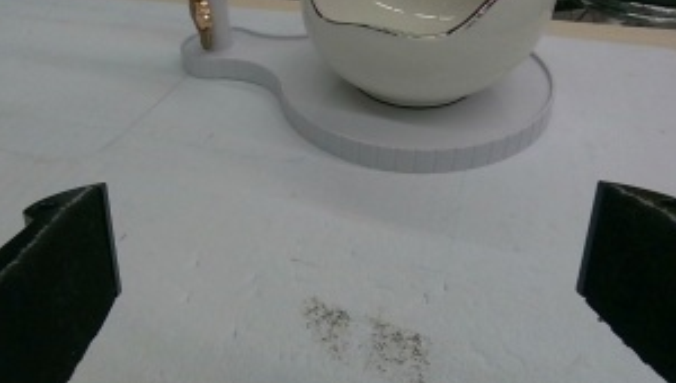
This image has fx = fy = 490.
**Hey, which is nearer the camera, pixel x=598, y=341 or pixel x=294, y=147? Format: JSON**
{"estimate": "pixel x=598, y=341"}

**I need the depth offset of pixel x=652, y=61 relative to pixel x=357, y=239, please. [cm] Format: JSON**
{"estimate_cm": 12.2}

**Camera distance of pixel x=154, y=255? [cm] Format: JSON**
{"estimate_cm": 21.9}

**Is pixel x=555, y=352 in front of pixel x=192, y=52, as seen from the camera? Format: JSON**
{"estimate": true}

**For the log: distance between pixel x=294, y=147 and pixel x=357, y=239? [cm] Format: JSON**
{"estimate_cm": 7.8}

**Calculate the distance from pixel x=555, y=352 to pixel x=652, y=61. [cm] Format: JSON**
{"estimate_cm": 25.7}

